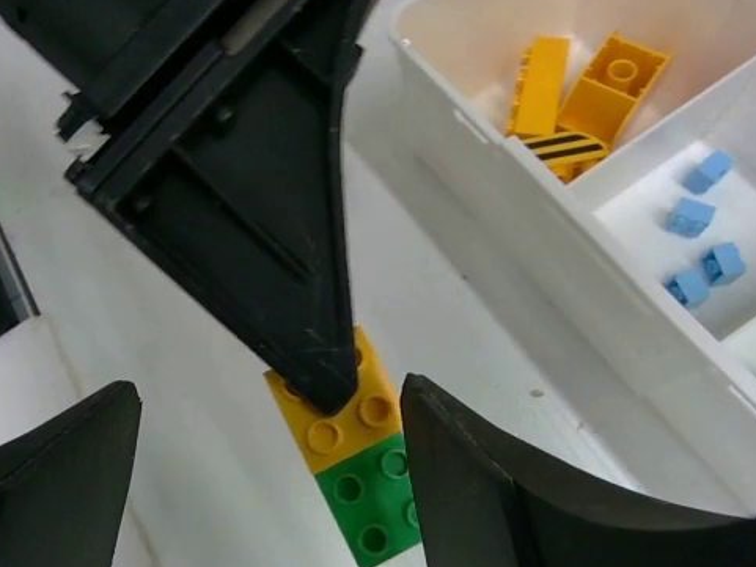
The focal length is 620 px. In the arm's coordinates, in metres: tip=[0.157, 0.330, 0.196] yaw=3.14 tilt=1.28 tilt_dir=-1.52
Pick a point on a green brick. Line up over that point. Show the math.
Green brick: pixel (366, 489)
Where the gripper would land: (346, 484)
Offset right in the picture ≈ 0.020 m
Offset up in the picture ≈ -0.019 m
Picture right, in the arm's axes = (cos(yaw), sin(yaw)) = (cos(3.14), sin(3.14)) = (-1.000, 0.002)
Picture up, in the arm's axes = (-sin(yaw), cos(yaw)) = (-0.002, -1.000)
Move = offset right × picture right + offset up × picture up = 0.020 × (-1.000, 0.002) + (-0.019) × (-0.002, -1.000) = (-0.020, 0.019) m
New position = tip + move = (0.157, 0.330) + (-0.020, 0.019) = (0.137, 0.349) m
Length of the move = √((-0.020)² + 0.019²) = 0.028 m
Lined up before moving (within 0.02 m)? 0.028 ≥ 0.02, so no
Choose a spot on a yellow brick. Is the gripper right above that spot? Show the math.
Yellow brick: pixel (370, 418)
Where the gripper would land: (346, 484)
Offset right in the picture ≈ 0.023 m
Offset up in the picture ≈ -0.002 m
Picture right, in the arm's axes = (cos(yaw), sin(yaw)) = (cos(3.14), sin(3.14)) = (-1.000, 0.002)
Picture up, in the arm's axes = (-sin(yaw), cos(yaw)) = (-0.002, -1.000)
Move = offset right × picture right + offset up × picture up = 0.023 × (-1.000, 0.002) + (-0.002) × (-0.002, -1.000) = (-0.023, 0.002) m
New position = tip + move = (0.157, 0.330) + (-0.023, 0.002) = (0.134, 0.332) m
Length of the move = √((-0.023)² + 0.002²) = 0.023 m
Lined up (within 0.02 m)? 0.023 ≥ 0.02, so no
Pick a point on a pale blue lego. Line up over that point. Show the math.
Pale blue lego: pixel (722, 261)
Where the gripper would land: (346, 484)
Offset right in the picture ≈ 0.184 m
Offset up in the picture ≈ 0.091 m
Picture right, in the arm's axes = (cos(yaw), sin(yaw)) = (cos(3.14), sin(3.14)) = (-1.000, 0.002)
Picture up, in the arm's axes = (-sin(yaw), cos(yaw)) = (-0.002, -1.000)
Move = offset right × picture right + offset up × picture up = 0.184 × (-1.000, 0.002) + 0.091 × (-0.002, -1.000) = (-0.184, -0.091) m
New position = tip + move = (0.157, 0.330) + (-0.184, -0.091) = (-0.027, 0.239) m
Length of the move = √((-0.184)² + (-0.091)²) = 0.205 m
Lined up before moving (within 0.02 m)? 0.205 ≥ 0.02, so no
